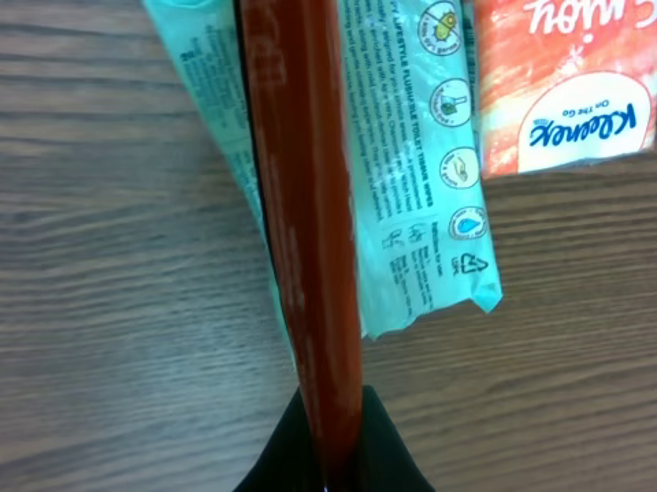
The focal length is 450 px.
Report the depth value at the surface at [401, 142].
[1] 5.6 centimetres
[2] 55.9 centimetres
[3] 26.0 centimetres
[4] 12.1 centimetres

[4] 12.1 centimetres

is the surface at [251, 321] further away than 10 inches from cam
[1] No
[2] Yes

[1] No

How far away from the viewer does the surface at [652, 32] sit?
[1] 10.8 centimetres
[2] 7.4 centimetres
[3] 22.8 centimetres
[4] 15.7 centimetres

[1] 10.8 centimetres

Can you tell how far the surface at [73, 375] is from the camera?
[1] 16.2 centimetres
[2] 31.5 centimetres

[1] 16.2 centimetres

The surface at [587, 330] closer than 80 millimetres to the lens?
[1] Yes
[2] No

[2] No

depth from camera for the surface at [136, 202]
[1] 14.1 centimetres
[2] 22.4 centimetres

[1] 14.1 centimetres

